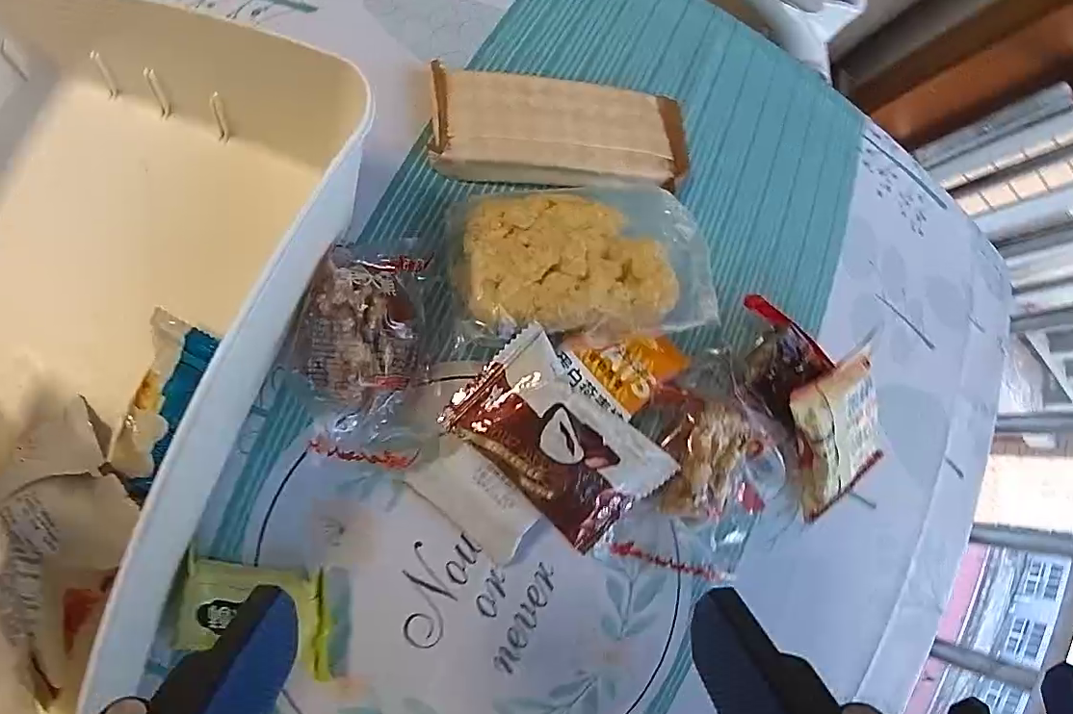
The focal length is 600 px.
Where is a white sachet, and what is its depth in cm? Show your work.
Pixel: (477, 500)
Edge pixels: (432, 458), (522, 539)
Size in pixels = √((522 - 432)² + (539 - 458)²) = 121 px
True size ≈ 4.9 cm
Depth = focal length · true size / size in pixels = 600 · 4.9 / 121 = 24.3 cm
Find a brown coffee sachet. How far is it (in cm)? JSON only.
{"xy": [559, 452], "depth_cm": 22.2}
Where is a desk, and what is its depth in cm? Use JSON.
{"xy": [761, 173], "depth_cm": 28.3}
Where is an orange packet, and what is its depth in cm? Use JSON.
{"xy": [621, 370], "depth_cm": 24.5}
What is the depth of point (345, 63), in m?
0.154
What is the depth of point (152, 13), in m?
0.150
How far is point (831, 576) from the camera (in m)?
0.289
